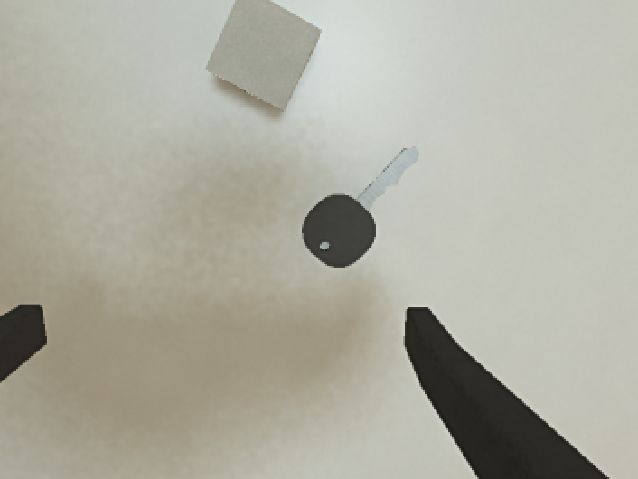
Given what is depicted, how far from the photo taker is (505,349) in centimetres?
23.0

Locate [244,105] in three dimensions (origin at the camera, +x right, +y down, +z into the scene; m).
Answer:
(-0.028, -0.051, 0.202)

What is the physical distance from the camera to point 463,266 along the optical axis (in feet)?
0.72

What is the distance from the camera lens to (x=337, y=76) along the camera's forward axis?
0.662ft

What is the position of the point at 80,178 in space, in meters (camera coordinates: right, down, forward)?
(-0.093, -0.024, 0.205)

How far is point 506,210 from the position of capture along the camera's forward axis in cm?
21.7

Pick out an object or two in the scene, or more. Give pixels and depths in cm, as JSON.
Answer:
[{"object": "key", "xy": [351, 217], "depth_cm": 21.1}, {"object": "cube", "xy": [262, 49], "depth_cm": 17.2}]

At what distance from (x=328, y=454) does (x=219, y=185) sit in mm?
131

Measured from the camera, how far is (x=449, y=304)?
22.4 cm

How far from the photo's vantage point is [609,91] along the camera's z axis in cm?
20.8

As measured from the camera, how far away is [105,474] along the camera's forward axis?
0.768ft

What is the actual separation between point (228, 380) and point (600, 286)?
166 mm

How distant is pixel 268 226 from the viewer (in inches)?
8.38
